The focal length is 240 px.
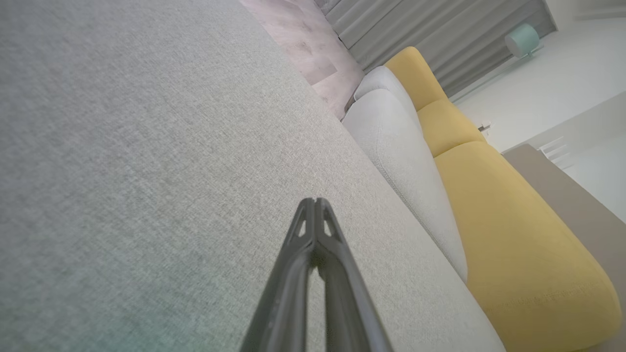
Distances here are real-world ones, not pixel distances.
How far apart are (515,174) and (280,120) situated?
131.3 centimetres

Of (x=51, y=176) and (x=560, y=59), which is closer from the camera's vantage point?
(x=51, y=176)

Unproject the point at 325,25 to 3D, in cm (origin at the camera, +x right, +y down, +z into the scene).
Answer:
(15.9, -197.3, 287.0)

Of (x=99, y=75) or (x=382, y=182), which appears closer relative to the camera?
(x=99, y=75)

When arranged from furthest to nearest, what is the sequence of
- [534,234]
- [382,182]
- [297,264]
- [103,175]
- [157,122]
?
[534,234]
[382,182]
[157,122]
[103,175]
[297,264]

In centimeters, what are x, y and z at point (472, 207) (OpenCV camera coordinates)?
(70.7, 9.0, 104.7)

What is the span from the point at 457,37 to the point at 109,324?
3882 millimetres

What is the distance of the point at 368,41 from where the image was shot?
3.152 metres

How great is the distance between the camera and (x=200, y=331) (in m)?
0.104

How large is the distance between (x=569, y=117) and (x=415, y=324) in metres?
2.084

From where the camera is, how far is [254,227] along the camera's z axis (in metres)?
0.148

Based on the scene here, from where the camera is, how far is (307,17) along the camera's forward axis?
7.568 ft

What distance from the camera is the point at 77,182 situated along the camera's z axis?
3.68 inches

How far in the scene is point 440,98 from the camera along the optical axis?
248.4 cm

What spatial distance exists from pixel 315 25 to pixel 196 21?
2639 millimetres

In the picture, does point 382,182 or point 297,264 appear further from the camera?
point 382,182

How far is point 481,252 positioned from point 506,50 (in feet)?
10.798

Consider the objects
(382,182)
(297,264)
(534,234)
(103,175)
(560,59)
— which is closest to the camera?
(297,264)

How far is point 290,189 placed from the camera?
7.46 inches

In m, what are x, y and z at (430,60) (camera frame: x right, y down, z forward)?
(1.542, -1.665, 3.098)

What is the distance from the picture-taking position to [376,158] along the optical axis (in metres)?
0.625

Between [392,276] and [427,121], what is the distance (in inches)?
89.68

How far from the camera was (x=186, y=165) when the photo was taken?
0.134 metres
